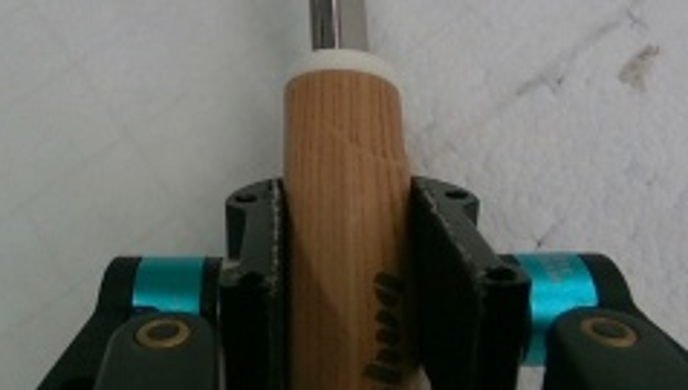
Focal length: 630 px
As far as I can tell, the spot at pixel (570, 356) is 6.4 centimetres from the camera.
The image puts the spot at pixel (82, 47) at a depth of 12.4 centimetres.
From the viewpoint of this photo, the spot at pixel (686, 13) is 13.2 centimetres away.
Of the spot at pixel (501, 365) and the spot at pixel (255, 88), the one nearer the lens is the spot at pixel (501, 365).
